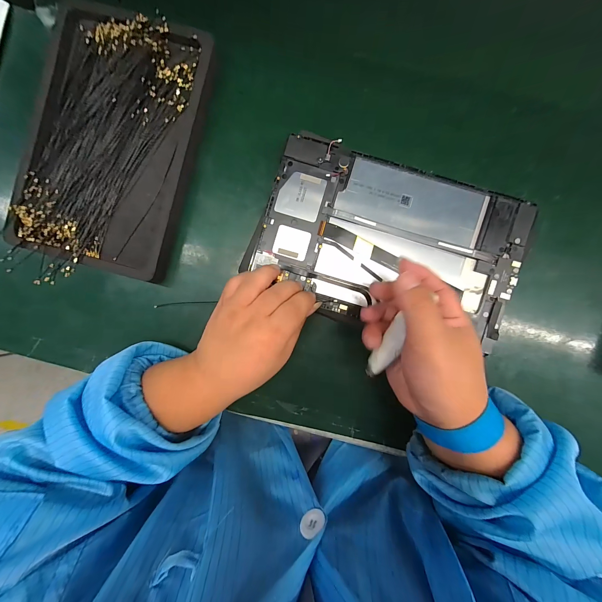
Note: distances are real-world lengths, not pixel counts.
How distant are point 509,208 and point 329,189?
16.6cm

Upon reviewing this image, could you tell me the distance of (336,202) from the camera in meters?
0.244

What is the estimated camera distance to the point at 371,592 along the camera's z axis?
0.157 metres

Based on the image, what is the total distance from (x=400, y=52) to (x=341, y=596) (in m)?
0.731

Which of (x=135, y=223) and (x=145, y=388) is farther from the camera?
(x=135, y=223)

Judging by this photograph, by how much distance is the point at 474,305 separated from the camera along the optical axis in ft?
0.796

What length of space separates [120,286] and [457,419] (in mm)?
318

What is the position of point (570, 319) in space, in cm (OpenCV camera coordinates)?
(28.4, 1.9, 27.2)

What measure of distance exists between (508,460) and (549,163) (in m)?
0.391

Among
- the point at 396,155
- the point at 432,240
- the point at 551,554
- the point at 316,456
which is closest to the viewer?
the point at 551,554

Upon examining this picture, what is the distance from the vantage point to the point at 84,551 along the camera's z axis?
0.154 m

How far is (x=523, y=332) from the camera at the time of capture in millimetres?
270

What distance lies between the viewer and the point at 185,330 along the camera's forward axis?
281mm

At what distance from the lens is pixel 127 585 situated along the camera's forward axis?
14.7cm

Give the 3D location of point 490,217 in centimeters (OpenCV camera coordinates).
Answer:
(17.5, -7.7, 23.9)

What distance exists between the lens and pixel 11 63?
270 millimetres

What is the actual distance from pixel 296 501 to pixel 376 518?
0.215 feet

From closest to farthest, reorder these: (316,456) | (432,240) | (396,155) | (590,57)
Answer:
1. (432,240)
2. (316,456)
3. (590,57)
4. (396,155)

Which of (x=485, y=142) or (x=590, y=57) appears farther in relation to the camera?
(x=485, y=142)

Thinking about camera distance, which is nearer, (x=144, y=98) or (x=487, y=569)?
(x=487, y=569)

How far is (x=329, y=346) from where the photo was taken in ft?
0.880

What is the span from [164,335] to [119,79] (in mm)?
255

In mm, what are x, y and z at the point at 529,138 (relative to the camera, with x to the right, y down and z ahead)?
(328, -234, 371)
